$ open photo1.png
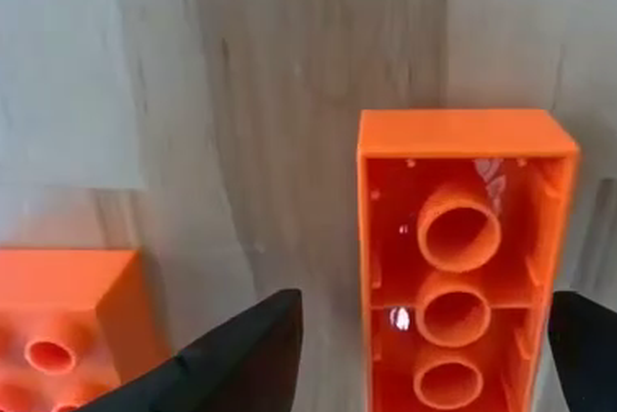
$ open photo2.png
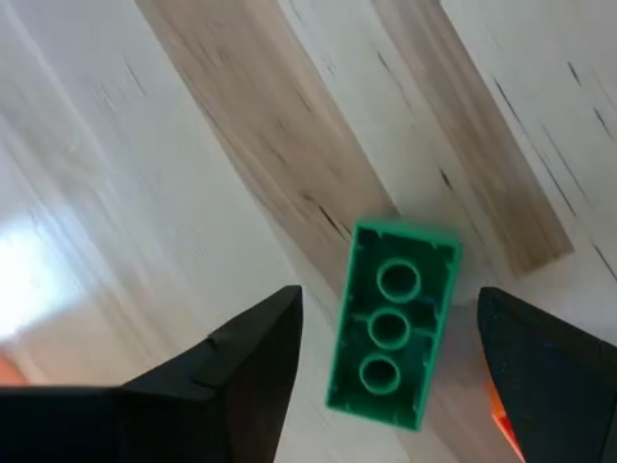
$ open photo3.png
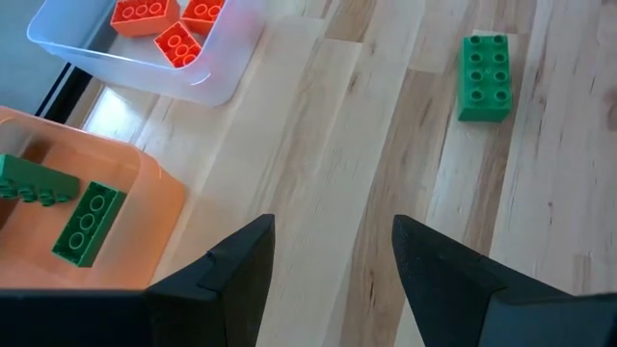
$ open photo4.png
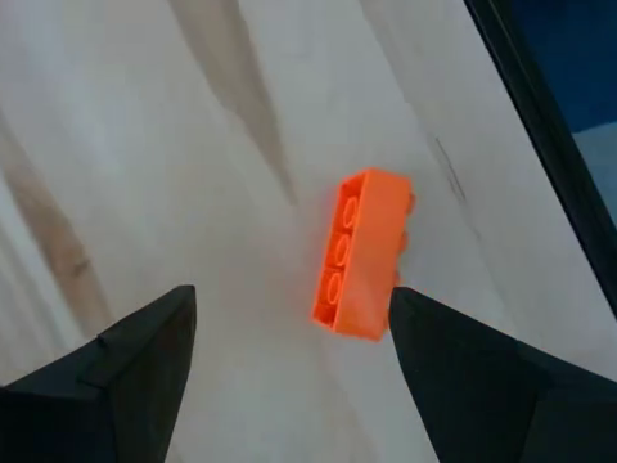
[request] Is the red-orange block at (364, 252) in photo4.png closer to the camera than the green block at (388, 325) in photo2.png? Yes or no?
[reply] No
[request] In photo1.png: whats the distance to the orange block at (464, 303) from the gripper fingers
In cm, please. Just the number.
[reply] 1.9
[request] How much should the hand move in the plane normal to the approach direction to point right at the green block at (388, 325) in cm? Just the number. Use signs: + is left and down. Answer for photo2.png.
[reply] [0.1, 1.5]
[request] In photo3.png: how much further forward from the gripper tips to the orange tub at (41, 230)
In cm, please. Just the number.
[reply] 14.8
